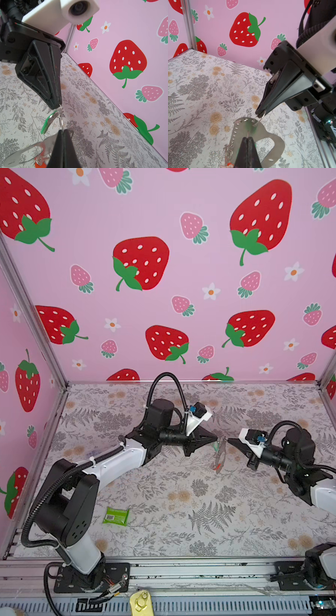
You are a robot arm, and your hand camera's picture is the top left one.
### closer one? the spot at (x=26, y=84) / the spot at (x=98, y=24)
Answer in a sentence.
In the depth comparison of the spot at (x=26, y=84) and the spot at (x=98, y=24), the closer one is the spot at (x=26, y=84).

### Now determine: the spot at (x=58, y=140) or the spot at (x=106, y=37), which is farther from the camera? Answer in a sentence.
When the spot at (x=58, y=140) and the spot at (x=106, y=37) are compared by camera distance, the farther is the spot at (x=106, y=37).

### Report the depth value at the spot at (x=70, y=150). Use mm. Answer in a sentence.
The spot at (x=70, y=150) lies at roughly 68 millimetres from the camera.

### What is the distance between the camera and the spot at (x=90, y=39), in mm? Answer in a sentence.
The spot at (x=90, y=39) has a depth from the camera of 677 millimetres.

